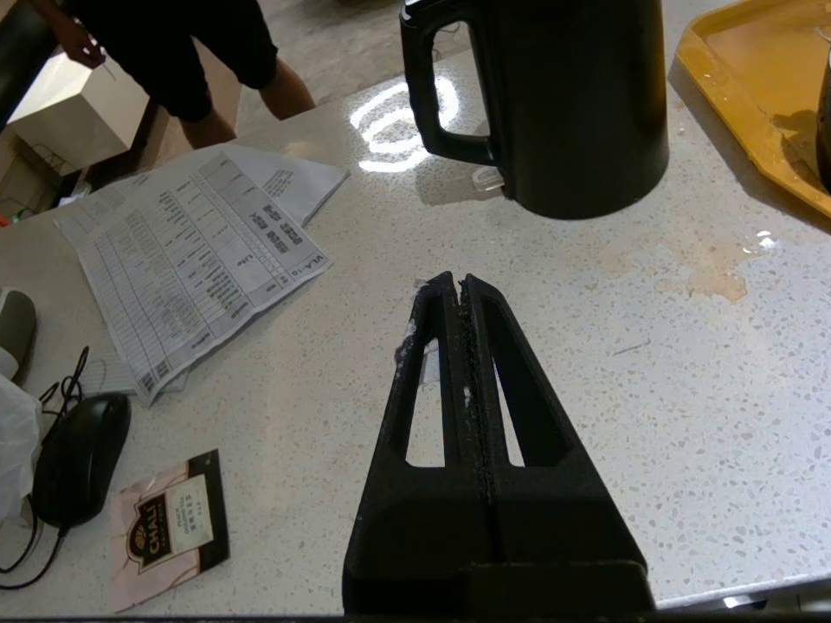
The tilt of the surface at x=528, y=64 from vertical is 4 degrees.
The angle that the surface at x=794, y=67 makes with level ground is 0 degrees.
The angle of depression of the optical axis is 50 degrees.
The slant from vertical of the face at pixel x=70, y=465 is 80 degrees.
